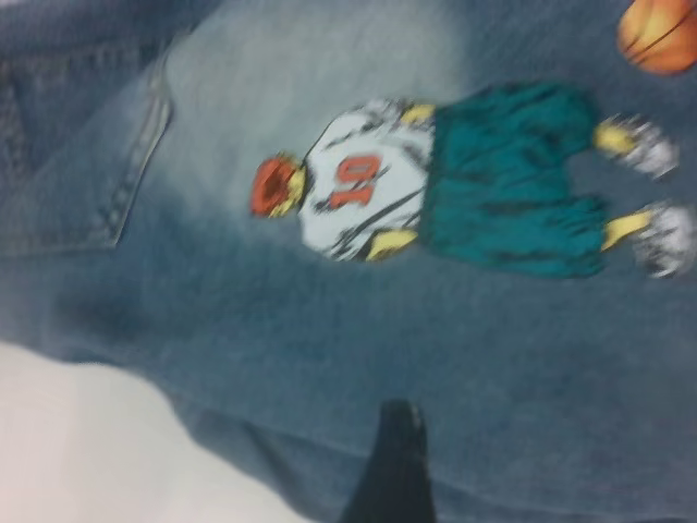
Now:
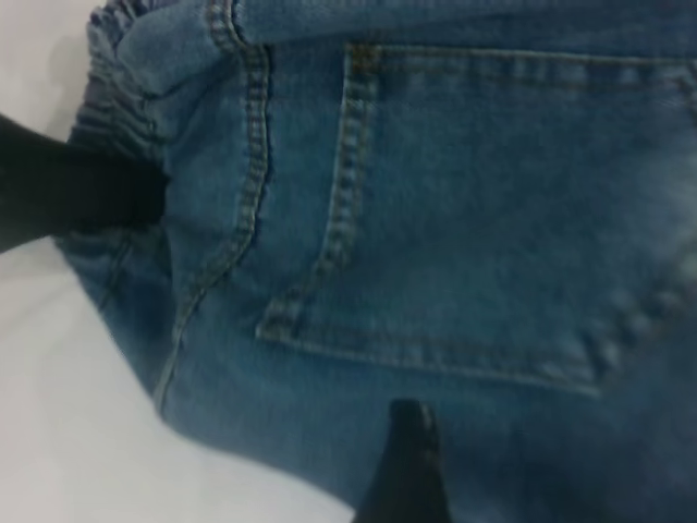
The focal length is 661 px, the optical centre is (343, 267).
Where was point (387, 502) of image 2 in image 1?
on the gripper
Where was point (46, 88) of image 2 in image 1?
out of view
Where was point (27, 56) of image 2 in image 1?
out of view
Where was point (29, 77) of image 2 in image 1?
out of view
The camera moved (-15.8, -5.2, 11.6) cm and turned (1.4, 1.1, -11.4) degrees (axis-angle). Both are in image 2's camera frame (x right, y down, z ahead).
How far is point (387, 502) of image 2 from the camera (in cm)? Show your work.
In image 1: it moves with the camera, so can't triangulate
Estimated depth ≈ 8.9 cm
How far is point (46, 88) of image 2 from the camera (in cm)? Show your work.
In image 1: out of view, so can't triangulate
Estimated depth ≈ 36.3 cm
